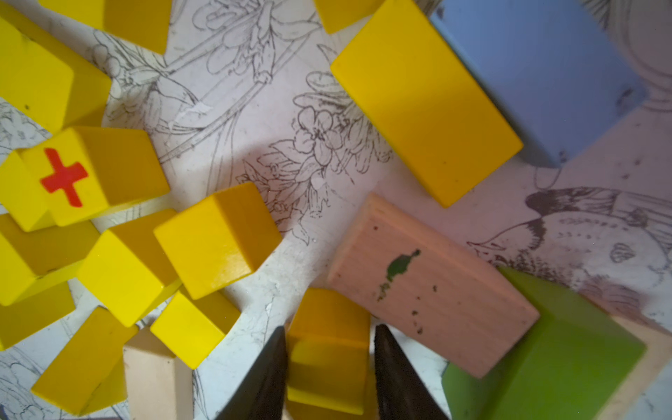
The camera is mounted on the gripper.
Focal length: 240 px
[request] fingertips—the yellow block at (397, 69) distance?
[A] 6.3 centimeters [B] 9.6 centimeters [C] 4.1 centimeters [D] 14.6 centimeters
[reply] [B]
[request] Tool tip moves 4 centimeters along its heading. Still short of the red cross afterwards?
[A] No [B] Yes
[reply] [A]
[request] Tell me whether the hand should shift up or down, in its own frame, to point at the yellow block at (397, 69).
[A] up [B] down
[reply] [A]
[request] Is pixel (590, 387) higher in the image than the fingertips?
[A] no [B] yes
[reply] [A]
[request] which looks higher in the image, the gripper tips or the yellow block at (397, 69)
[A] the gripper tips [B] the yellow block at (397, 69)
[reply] [B]
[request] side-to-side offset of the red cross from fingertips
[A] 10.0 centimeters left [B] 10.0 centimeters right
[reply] [A]
